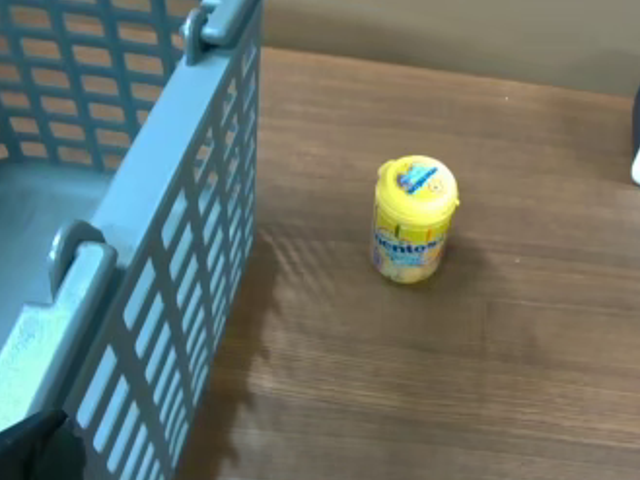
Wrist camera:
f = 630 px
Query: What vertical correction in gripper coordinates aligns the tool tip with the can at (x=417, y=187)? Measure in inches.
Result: 3.9 inches down
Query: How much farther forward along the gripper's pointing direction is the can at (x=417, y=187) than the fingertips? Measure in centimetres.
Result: about 32.5 centimetres
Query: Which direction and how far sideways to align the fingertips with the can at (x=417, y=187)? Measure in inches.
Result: 0.5 inches to the right
